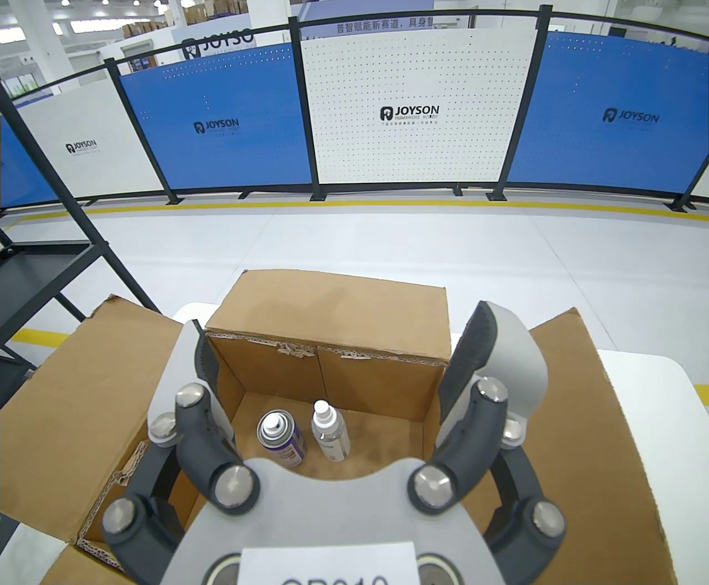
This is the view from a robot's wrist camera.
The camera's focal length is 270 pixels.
Tell me how far into the scene the purple label at (290, 452) sits, measured from the camera. (in m) Answer in a sentence. -> In camera coordinates, the purple label at (290, 452) has a depth of 0.32 metres.
distance from camera to the white nozzle at (321, 409)? (in m) Answer in a sentence. -> The picture puts the white nozzle at (321, 409) at a depth of 0.30 metres.
From the camera's point of view, is the spot at pixel (615, 239) or the spot at pixel (235, 167) farther away? Answer in a sentence. -> Of the spot at pixel (235, 167) and the spot at pixel (615, 239), the camera is farther from the spot at pixel (235, 167).
Tell me the distance from the viewpoint to the spot at pixel (476, 266). (in m) Answer in a sentence. -> The spot at pixel (476, 266) has a depth from the camera of 1.53 metres.
